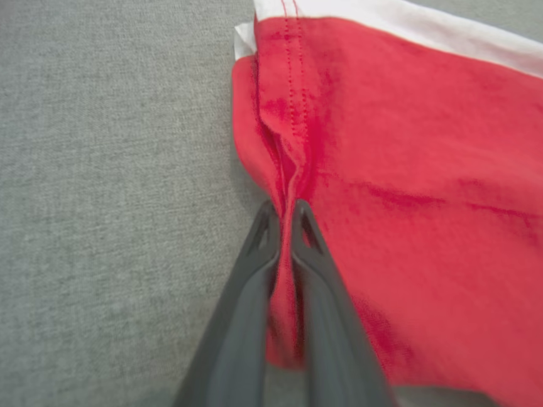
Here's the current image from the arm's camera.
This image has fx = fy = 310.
distance from camera to pixel (32, 299) (centimeters) = 9.3
pixel (4, 313) z distance from camera (centimeters) = 9.0
d_depth(pixel (122, 157), pixel (44, 340)) (centimeters) = 2.9
pixel (96, 303) camera distance (centimeters) = 9.5
nearest to cam (pixel (9, 402)|pixel (152, 45)) = pixel (9, 402)
pixel (152, 45) to pixel (96, 303) straight line (centimeters) = 12.2
